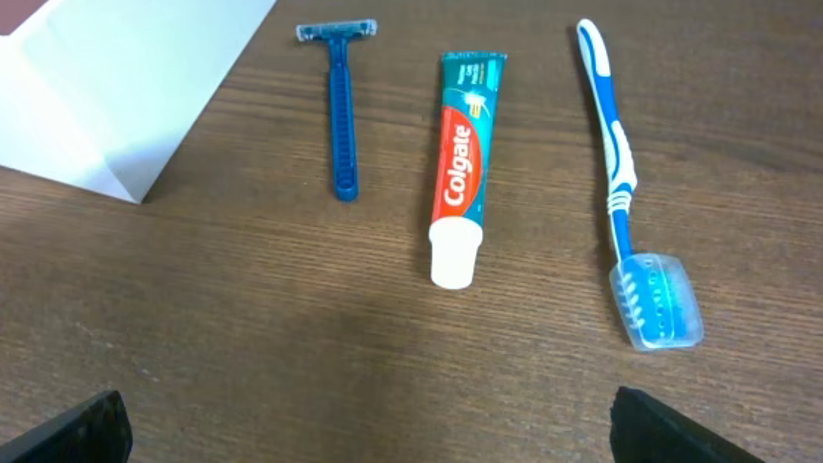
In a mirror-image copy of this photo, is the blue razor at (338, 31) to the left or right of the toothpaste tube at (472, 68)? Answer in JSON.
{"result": "right"}

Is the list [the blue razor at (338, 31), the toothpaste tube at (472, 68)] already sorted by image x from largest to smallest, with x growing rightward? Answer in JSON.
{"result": "no"}

